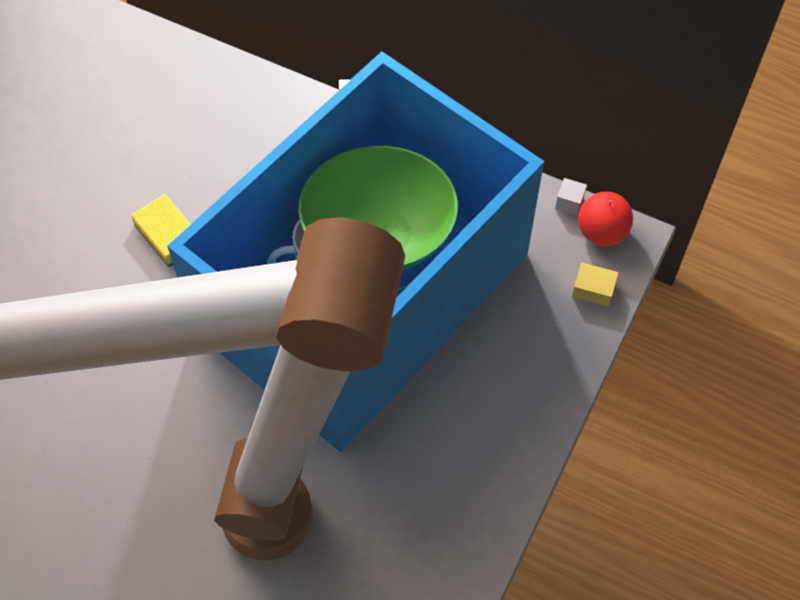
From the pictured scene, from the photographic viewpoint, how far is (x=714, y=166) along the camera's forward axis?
6.767 feet

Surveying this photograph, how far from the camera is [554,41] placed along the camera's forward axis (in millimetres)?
1996

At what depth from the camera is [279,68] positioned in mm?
1853

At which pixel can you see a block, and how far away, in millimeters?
(570, 197), 1706 millimeters

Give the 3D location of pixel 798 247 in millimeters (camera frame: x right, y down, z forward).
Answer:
(783, -103, 2455)

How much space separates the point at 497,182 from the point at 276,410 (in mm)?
562

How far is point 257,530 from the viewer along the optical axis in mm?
1421

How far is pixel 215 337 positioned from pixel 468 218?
2.547 feet

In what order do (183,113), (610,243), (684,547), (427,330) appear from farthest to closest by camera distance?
(684,547), (183,113), (610,243), (427,330)

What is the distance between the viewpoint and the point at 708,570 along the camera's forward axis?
2144mm

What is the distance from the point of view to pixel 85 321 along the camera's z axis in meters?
1.019

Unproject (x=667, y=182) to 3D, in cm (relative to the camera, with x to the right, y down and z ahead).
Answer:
(46.2, -20.3, 215.6)

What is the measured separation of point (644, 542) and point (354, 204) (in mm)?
916

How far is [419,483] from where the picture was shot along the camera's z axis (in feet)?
5.060

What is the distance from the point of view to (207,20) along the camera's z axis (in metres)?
2.414

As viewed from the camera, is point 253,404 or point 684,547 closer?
point 253,404

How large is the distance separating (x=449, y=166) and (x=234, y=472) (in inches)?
19.97

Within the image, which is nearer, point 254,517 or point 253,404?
point 254,517
